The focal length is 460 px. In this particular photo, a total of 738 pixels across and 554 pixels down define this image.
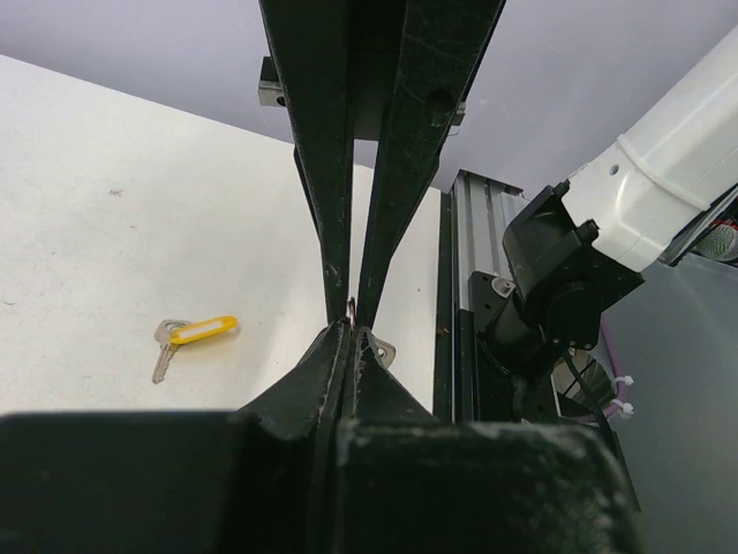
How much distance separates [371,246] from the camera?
0.14 metres

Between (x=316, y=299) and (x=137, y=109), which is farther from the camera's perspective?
(x=137, y=109)

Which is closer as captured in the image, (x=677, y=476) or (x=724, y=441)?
(x=677, y=476)

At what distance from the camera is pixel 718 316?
21.61 inches

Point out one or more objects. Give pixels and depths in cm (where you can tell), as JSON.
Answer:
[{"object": "key", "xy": [382, 350]}, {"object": "long yellow tag", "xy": [196, 335], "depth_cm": 32.0}]

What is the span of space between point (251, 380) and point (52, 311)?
0.493 ft

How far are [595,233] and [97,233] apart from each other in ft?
1.25

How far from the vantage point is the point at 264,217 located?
1.479 ft

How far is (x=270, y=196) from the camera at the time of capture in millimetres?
476

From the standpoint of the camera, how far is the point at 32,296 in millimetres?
323

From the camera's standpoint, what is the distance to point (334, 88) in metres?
0.12

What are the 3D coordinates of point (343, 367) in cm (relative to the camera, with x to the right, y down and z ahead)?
(-0.5, 1.9, 10.3)

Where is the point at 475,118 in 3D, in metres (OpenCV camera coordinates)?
(0.137, -0.206, 0.568)

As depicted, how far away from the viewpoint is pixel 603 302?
0.30 metres

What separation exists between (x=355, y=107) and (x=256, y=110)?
1.724ft

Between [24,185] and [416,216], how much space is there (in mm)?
383

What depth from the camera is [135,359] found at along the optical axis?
310 millimetres

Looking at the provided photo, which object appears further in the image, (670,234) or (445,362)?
(445,362)
